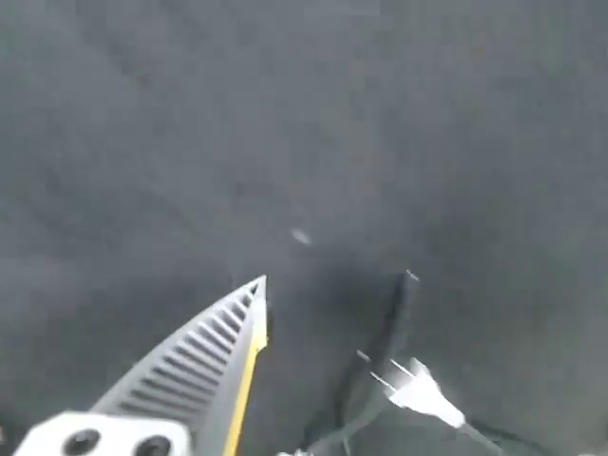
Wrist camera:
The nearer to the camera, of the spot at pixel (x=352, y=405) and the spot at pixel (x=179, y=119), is the spot at pixel (x=179, y=119).
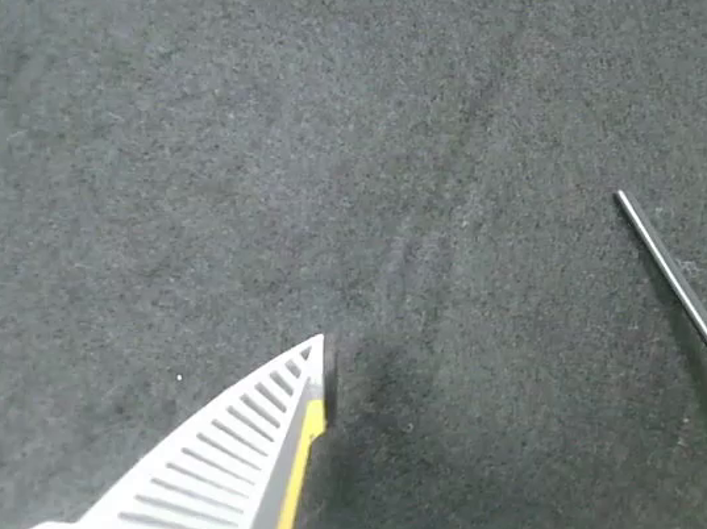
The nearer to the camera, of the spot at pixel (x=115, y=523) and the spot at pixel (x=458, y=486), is the spot at pixel (x=115, y=523).
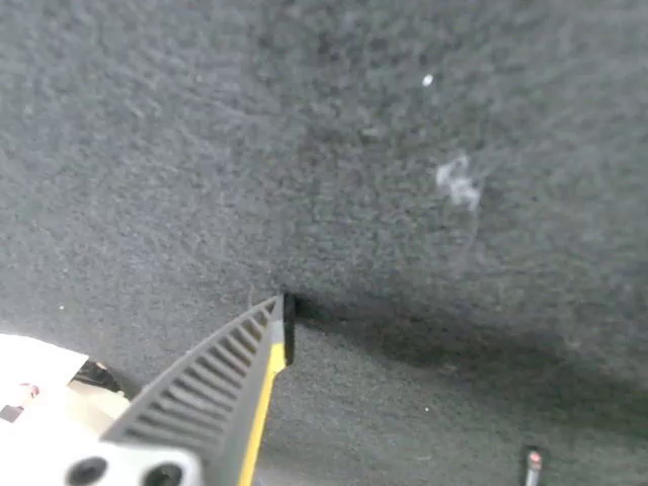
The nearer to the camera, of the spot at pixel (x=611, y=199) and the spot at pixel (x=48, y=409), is the spot at pixel (x=611, y=199).
